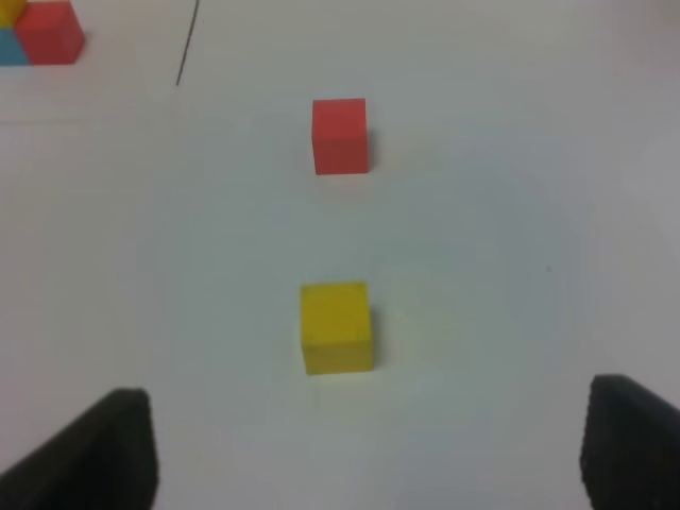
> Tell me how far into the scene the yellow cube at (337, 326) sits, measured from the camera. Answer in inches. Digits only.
15
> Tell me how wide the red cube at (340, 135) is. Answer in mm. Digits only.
39
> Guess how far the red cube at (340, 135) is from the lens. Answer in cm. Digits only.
47
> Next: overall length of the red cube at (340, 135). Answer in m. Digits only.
0.06
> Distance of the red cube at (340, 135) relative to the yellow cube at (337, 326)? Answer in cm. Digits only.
16
